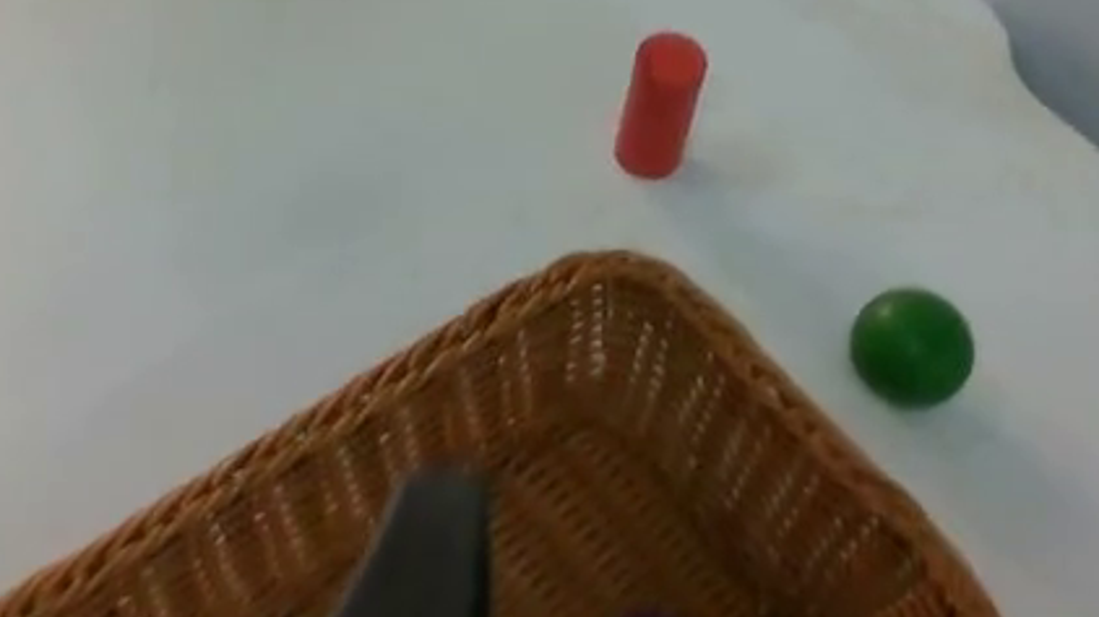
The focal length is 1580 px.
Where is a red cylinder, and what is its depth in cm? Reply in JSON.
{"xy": [667, 68], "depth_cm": 64.6}
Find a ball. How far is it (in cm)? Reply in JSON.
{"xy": [912, 339], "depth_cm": 59.4}
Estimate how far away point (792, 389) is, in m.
0.542
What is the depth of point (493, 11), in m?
0.744
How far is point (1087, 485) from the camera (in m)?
0.602
